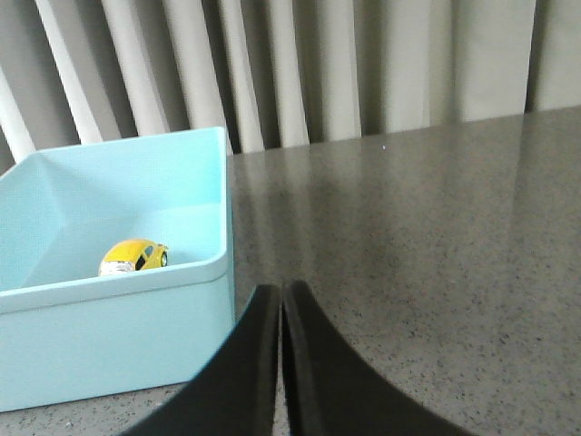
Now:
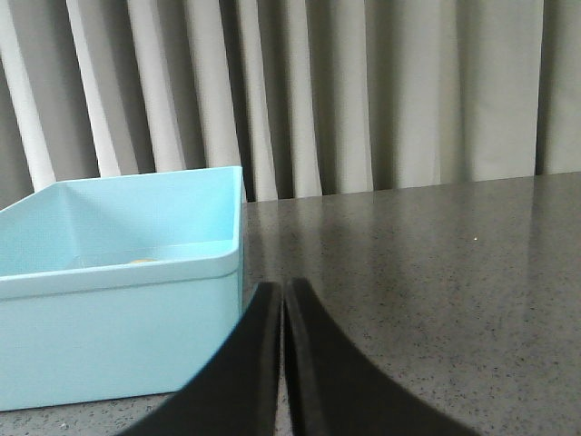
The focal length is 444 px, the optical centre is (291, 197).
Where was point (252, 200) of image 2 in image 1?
[238, 151]
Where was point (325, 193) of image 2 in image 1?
[312, 141]
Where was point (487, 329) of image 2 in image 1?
[474, 302]
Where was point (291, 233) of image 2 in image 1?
[280, 193]
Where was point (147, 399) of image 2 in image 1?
[147, 392]
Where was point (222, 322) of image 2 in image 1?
[216, 324]
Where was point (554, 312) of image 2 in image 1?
[538, 281]
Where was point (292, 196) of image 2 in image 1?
[279, 144]
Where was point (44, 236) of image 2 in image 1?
[26, 215]
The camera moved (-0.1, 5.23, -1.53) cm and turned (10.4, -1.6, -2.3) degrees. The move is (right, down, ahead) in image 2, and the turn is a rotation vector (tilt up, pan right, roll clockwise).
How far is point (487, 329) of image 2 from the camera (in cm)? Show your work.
In image 1: (474, 302)
Lens distortion: small
Without the rotation = (474, 302) rotated by (-10.4, 1.6, 2.3) degrees = (495, 402)
Disparity in y = 402 - 329 = 73 px
Pixels from centre = 402 - 197 = 205 px
Depth = (focal length * move down - pixels from centre * move ahead) / disparity = (444 * 5.23 - 205 * (-1.53)) / 73 = (2322.12 - (-313.65)) / 73 = 2635.77 / 73 = 36.1 cm
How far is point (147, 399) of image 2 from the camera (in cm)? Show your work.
In image 1: (147, 392)
Lens distortion: small
Without the rotation = (147, 392) rotated by (-10.4, 1.6, 2.3) degrees = (136, 489)
Disparity in y = 489 - 399 = 90 px
Pixels from centre = 489 - 197 = 292 px
Depth = (focal length * move down - pixels from centre * move ahead) / disparity = (444 * 5.23 - 292 * (-1.53)) / 90 = (2322.12 - (-446.76)) / 90 = 2768.88 / 90 = 30.8 cm
